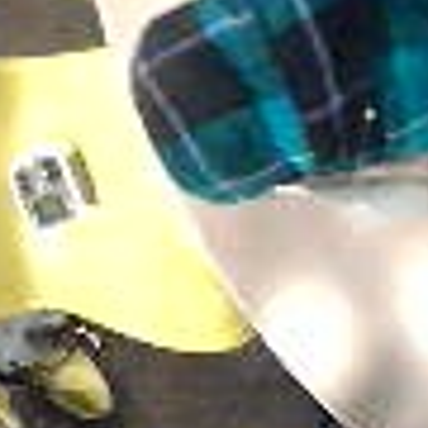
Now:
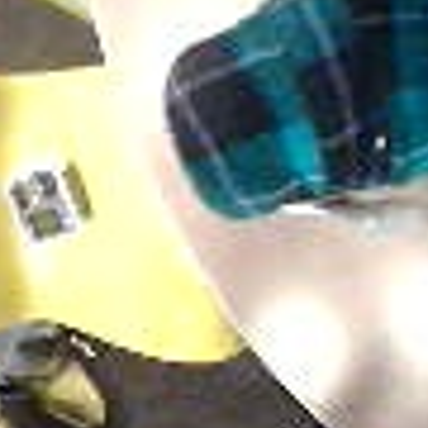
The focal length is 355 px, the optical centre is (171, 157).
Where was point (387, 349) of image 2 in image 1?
[397, 339]
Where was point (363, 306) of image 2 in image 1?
[372, 295]
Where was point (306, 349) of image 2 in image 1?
[312, 339]
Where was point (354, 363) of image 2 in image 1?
[363, 354]
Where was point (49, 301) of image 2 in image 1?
[55, 289]
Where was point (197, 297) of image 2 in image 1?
[205, 284]
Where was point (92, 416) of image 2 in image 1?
[98, 406]
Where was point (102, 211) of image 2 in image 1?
[107, 197]
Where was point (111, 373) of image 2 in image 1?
[118, 363]
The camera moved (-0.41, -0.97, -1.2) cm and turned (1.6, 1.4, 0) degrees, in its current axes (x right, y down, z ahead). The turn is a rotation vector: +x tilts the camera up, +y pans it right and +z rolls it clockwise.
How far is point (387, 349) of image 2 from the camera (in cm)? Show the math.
Same point in image 1: (397, 339)
Lens distortion: too large to triangulate
Depth ~ 14.5 cm
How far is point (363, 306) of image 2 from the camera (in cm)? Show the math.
Same point in image 1: (372, 295)
Lens distortion: too large to triangulate
Depth ~ 14.9 cm
